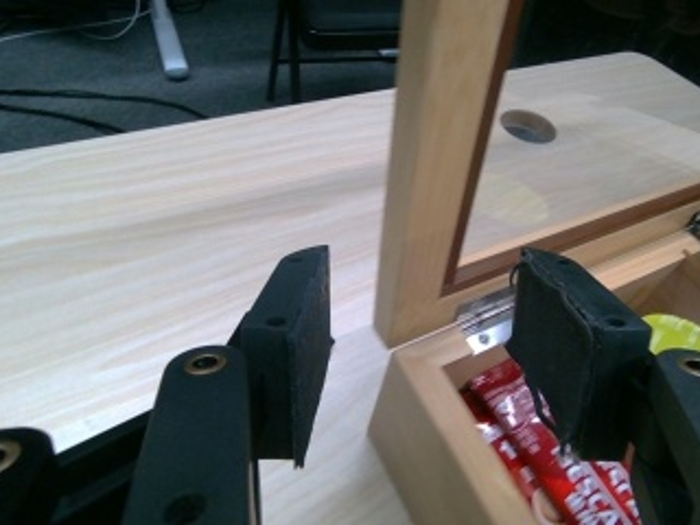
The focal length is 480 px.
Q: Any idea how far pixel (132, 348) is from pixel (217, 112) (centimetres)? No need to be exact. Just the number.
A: 132
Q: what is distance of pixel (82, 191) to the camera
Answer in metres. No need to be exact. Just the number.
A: 0.30
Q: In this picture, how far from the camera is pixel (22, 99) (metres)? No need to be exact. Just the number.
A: 1.37
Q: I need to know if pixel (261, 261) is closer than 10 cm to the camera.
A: No
